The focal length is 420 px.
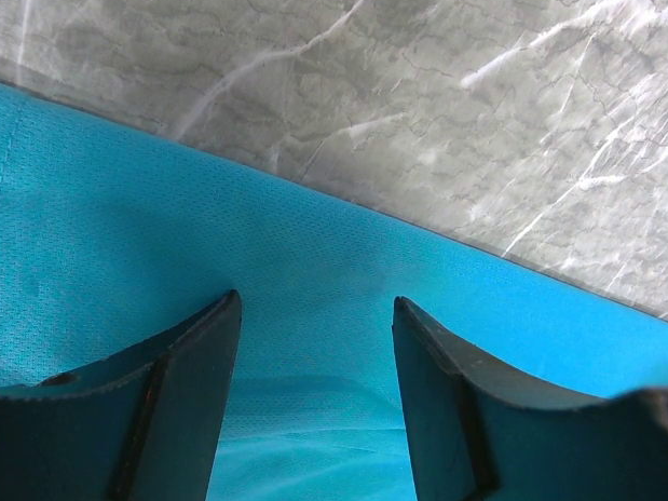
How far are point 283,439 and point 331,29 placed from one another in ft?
0.545

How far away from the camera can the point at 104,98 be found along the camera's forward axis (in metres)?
0.110

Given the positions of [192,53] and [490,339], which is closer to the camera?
[192,53]

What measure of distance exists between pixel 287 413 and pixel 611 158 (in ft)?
0.598

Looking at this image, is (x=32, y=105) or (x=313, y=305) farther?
(x=313, y=305)

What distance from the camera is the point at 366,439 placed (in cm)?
20.9

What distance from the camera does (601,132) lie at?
17.9 cm

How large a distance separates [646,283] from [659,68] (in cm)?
13.3

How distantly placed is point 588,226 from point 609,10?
9.5 cm

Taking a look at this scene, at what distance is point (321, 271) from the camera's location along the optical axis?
0.517 feet

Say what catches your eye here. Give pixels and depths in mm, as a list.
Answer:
- teal cloth [313, 306]: 164 mm

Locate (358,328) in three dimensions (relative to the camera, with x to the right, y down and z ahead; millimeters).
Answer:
(10, 33, 177)

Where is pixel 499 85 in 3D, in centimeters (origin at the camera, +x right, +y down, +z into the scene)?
(5.9, -5.9, 15.1)

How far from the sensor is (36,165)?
0.110 metres

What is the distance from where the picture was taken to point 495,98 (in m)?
0.152

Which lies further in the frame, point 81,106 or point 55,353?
point 55,353

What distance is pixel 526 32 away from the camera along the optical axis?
0.474 feet

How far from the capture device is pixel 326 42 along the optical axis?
0.123m
